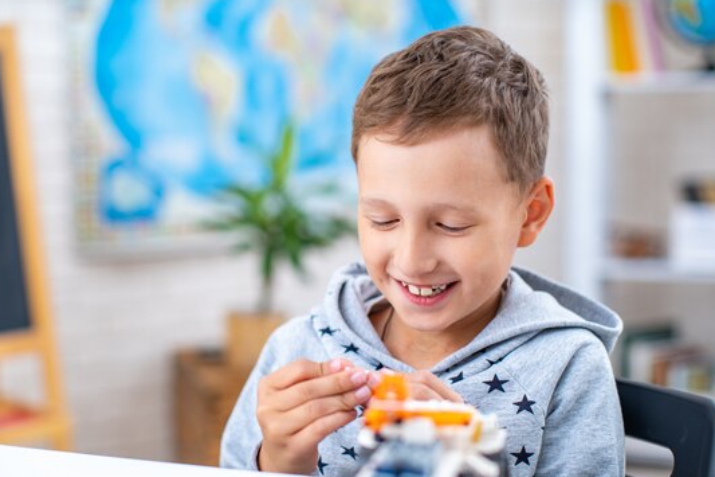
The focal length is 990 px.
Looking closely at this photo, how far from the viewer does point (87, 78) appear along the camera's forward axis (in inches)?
115

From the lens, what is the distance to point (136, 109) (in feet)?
9.89

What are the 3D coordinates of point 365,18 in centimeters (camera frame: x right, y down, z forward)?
(3, -77, 350)

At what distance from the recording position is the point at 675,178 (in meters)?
4.01

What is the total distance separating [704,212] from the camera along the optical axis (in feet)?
10.9

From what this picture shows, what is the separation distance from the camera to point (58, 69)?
288cm

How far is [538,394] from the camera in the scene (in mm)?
1116

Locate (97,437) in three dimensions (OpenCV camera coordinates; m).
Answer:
(-0.82, 0.63, 3.10)

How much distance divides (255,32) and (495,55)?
2211mm

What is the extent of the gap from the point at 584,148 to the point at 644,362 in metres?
0.80

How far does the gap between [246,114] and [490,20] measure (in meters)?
1.12

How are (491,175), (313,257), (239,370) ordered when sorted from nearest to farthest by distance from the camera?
(491,175), (239,370), (313,257)

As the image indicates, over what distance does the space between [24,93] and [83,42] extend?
23 centimetres

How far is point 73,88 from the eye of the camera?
9.49ft

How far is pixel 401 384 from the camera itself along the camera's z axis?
73 centimetres

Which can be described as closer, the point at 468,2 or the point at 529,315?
the point at 529,315

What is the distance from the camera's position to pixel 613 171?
13.3ft

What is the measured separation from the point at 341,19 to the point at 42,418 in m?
1.70

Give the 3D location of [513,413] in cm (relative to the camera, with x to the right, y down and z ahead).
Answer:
(17, 20, 111)

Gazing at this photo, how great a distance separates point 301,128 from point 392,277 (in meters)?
2.31

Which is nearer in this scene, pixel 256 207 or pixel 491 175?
pixel 491 175

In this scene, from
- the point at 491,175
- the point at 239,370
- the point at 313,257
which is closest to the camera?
the point at 491,175

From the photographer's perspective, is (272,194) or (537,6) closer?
(272,194)
